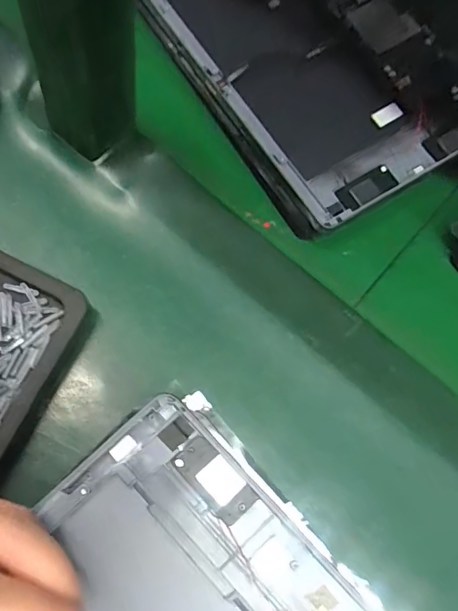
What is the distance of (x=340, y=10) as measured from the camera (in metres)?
0.377

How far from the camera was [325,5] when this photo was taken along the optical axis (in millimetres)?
375

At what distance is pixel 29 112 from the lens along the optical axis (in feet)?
1.053

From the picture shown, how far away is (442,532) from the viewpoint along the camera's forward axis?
27.5 centimetres

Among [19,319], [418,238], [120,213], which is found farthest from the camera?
[418,238]

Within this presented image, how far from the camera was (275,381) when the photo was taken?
279mm

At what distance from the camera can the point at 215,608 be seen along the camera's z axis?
0.184m

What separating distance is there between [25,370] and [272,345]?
5.82 inches

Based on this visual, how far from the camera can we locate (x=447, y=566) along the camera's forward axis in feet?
0.884

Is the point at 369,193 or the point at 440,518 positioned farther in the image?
the point at 369,193

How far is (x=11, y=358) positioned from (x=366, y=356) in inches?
8.38

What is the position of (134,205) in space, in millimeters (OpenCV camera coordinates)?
(-62, -63, 305)

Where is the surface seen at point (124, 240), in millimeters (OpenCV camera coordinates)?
(-68, -40, 298)

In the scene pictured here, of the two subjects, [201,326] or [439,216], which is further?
[439,216]

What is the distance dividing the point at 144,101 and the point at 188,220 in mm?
80

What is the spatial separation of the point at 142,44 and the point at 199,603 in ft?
0.993

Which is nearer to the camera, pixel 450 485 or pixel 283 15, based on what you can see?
pixel 450 485

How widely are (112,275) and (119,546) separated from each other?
164 millimetres

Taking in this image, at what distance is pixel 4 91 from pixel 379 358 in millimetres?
303

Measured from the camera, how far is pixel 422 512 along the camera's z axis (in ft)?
0.910

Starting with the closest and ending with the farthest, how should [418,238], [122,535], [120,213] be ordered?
[122,535] → [120,213] → [418,238]

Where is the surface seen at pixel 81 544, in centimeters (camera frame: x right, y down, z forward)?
(-6.3, 10.3, 18.4)

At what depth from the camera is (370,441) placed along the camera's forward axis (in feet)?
0.929
